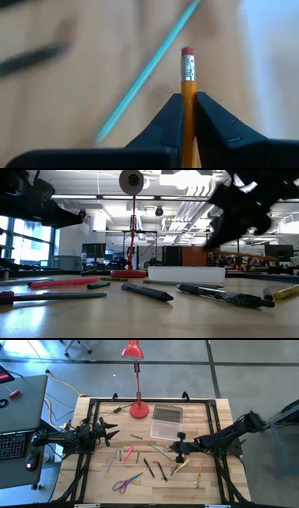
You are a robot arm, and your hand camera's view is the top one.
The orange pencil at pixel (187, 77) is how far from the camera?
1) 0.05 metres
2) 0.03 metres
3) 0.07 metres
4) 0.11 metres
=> 4)
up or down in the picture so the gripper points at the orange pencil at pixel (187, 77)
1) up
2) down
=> 1)
